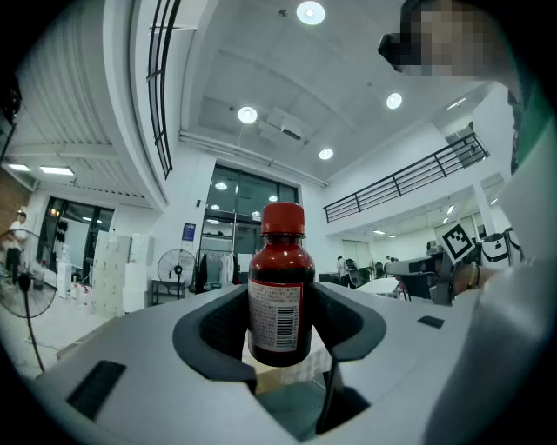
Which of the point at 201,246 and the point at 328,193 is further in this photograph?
the point at 328,193

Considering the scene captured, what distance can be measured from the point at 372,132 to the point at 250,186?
18.854ft

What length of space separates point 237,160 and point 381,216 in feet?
18.817

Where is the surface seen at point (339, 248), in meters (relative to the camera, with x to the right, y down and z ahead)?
(3.182, 1.409, 6.326)

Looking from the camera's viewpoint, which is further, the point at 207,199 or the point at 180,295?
the point at 207,199

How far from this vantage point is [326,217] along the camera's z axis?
624.8cm

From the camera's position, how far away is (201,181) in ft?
12.166

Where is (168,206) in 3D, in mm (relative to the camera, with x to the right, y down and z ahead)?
(-3004, -397, 2988)

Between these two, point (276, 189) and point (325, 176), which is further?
point (325, 176)

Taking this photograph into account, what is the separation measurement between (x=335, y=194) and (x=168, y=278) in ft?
23.241

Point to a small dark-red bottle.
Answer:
[279, 295]

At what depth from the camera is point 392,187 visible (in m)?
3.767

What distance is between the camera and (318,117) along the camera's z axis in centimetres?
421.6

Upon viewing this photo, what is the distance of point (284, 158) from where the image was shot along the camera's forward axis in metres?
5.947

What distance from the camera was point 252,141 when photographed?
5.001 m

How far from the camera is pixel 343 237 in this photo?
673.8cm

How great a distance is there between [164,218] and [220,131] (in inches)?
155.37

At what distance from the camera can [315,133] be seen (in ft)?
15.965
